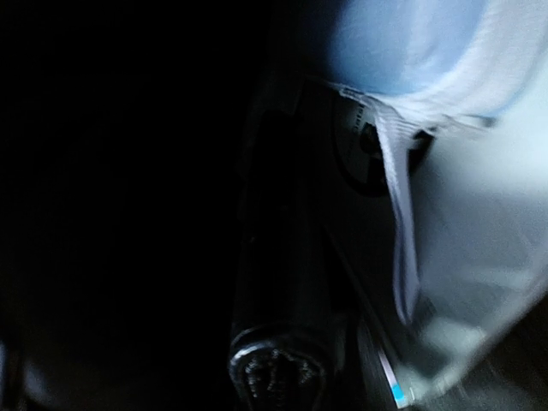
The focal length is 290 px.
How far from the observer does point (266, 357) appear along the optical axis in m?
0.061

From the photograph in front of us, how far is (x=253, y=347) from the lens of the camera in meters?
0.060

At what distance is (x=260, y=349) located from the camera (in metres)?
0.060
